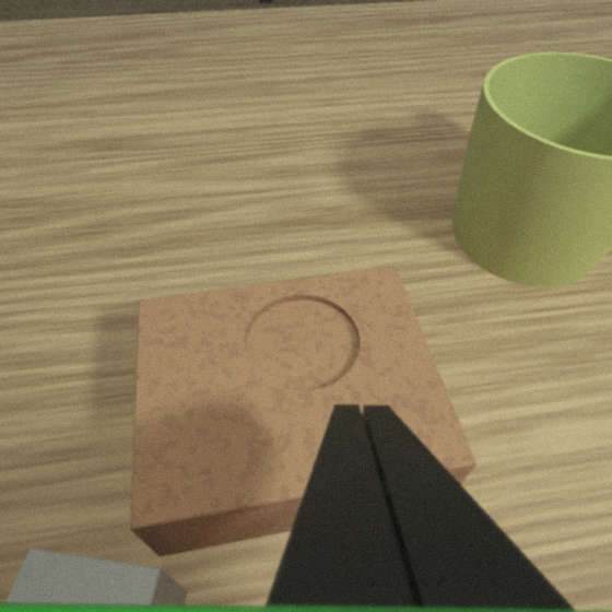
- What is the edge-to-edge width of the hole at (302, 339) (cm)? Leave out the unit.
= 4
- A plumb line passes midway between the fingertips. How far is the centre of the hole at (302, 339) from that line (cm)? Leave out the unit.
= 5
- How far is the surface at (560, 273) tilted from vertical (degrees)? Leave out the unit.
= 7
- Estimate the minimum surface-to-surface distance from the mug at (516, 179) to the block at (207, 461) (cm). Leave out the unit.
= 5
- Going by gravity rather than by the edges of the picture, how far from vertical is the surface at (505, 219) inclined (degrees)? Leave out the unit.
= 5
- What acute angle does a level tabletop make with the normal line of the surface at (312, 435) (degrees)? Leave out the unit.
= 90
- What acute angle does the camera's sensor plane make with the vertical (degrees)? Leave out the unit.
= 51
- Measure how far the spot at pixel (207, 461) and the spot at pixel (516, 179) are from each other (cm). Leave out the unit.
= 15
